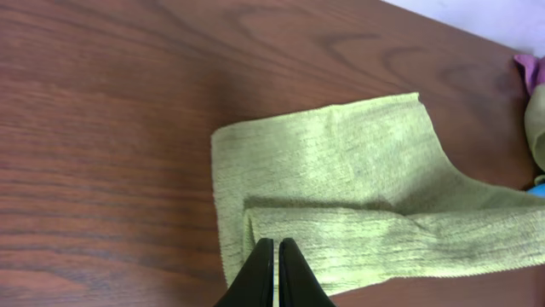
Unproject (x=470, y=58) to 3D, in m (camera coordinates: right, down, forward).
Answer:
(0.317, -0.155, 0.443)

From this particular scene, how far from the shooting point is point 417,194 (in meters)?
0.315

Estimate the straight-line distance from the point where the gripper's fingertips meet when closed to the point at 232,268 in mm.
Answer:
139

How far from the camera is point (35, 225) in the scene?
0.590ft

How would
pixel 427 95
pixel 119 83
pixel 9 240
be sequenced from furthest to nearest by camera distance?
pixel 427 95 → pixel 119 83 → pixel 9 240

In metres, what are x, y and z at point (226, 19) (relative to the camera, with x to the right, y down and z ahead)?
(-0.050, -0.139, 0.284)

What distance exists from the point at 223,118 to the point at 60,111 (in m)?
0.123

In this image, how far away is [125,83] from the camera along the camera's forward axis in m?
0.227

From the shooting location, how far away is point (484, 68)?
0.452m

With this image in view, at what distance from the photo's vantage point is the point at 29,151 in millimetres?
190

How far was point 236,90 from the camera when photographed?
0.868ft

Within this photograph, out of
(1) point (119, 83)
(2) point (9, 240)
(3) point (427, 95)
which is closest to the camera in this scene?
(2) point (9, 240)

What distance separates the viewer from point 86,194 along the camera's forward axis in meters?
0.195

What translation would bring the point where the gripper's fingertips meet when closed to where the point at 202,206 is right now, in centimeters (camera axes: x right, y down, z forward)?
(-5.7, 0.9, 12.8)

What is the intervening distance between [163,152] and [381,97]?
0.259 metres

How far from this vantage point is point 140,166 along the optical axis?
0.702ft

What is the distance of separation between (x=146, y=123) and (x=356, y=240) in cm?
20.1

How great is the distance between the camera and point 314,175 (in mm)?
271

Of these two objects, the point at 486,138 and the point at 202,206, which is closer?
the point at 202,206

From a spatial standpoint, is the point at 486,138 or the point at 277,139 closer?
the point at 277,139

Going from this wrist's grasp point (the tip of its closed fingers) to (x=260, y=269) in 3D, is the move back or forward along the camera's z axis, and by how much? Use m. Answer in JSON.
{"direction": "back", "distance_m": 0.026}

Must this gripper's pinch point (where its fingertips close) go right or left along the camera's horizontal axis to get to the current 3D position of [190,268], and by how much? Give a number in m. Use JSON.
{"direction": "left", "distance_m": 0.062}

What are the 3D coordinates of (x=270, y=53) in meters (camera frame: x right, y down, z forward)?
(-0.004, -0.107, 0.293)

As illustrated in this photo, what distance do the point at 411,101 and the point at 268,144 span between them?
8.39 inches

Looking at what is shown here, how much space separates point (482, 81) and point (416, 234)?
342 millimetres

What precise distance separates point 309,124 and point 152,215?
167 millimetres
